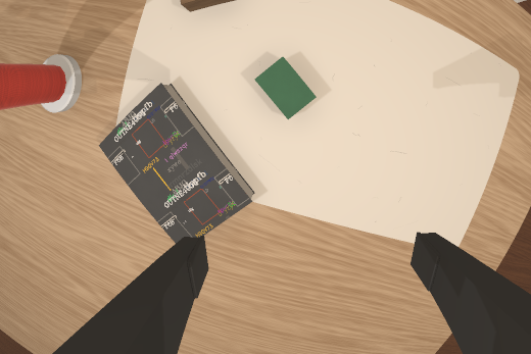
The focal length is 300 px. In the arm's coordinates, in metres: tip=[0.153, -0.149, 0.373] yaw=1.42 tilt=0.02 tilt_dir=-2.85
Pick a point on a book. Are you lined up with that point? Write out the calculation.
Book: at (176, 166)
Going straight down, the gripper lands at: (293, 135)
Gap right in the picture ~ -0.148 m
Gap up in the picture ~ -0.033 m
Picture right, in the arm's axes = (cos(yaw), sin(yaw)) = (cos(1.42), sin(1.42)) = (0.150, 0.989)
Picture up, in the arm's axes = (-sin(yaw), cos(yaw)) = (-0.989, 0.150)
Move = gap right * picture right + gap up * picture up = -0.148 * (0.150, 0.989) + (-0.033) * (-0.989, 0.150) = (0.010, -0.151) m
Goal = tip + move = (0.153, -0.149) + (0.010, -0.151) = (0.163, -0.300) m
Length of the move = sqrt(0.010**2 + (-0.151)**2) = 0.151 m
Lined up (within 0.02 m)? 0.151 >= 0.02, so no
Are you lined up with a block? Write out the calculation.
Block: at (285, 88)
Going straight down, the gripper lands at: (293, 135)
Gap right in the picture ~ -0.010 m
Gap up in the picture ~ 0.060 m
Picture right, in the arm's axes = (cos(yaw), sin(yaw)) = (cos(1.42), sin(1.42)) = (0.150, 0.989)
Picture up, in the arm's axes = (-sin(yaw), cos(yaw)) = (-0.989, 0.150)
Move = gap right * picture right + gap up * picture up = -0.010 * (0.150, 0.989) + 0.060 * (-0.989, 0.150) = (-0.061, -0.001) m
Goal = tip + move = (0.153, -0.149) + (-0.061, -0.001) = (0.092, -0.150) m
Length of the move = sqrt((-0.061)**2 + (-0.001)**2) = 0.061 m
Lined up (within 0.02 m)? 0.061 >= 0.02, so no
